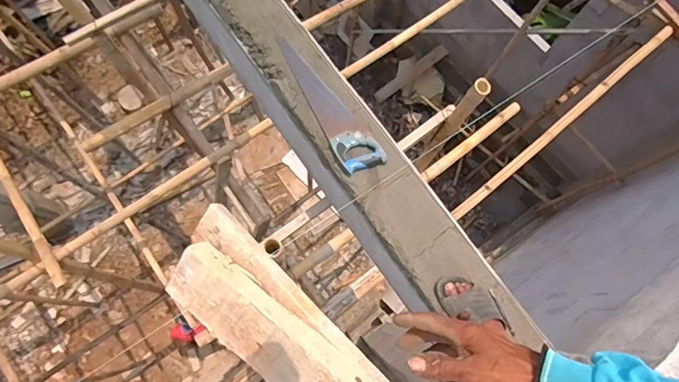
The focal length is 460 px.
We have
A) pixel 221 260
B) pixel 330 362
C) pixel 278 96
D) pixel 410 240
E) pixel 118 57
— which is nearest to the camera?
pixel 330 362

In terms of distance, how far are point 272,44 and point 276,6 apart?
0.14m

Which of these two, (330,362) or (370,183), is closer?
(330,362)

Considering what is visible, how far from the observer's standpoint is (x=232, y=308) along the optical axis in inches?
17.11

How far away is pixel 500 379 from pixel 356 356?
0.14 m

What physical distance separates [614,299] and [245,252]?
2093mm

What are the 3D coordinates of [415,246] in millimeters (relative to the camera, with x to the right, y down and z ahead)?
(206, 152, 1240)

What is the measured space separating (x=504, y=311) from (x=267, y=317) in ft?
3.07

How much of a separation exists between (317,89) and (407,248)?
1.736 feet

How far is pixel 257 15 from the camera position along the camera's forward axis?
4.590ft

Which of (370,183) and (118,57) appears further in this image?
(118,57)

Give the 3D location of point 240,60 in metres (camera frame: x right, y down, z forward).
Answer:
(-0.340, -0.446, 1.559)

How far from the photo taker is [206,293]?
1.457ft

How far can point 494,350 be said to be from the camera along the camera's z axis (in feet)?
1.36

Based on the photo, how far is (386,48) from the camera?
2.61 metres

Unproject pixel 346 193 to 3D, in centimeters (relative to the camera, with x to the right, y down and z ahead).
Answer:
(1.9, 0.8, 133.7)

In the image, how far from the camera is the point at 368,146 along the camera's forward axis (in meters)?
1.29

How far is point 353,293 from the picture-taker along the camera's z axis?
2289 millimetres

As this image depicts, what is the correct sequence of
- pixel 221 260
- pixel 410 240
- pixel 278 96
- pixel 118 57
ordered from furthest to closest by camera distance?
1. pixel 118 57
2. pixel 278 96
3. pixel 410 240
4. pixel 221 260

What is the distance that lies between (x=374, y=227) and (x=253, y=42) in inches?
26.54

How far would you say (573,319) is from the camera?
7.128 feet

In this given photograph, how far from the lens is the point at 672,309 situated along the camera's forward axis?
127.7 cm

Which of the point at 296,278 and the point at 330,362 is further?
the point at 296,278
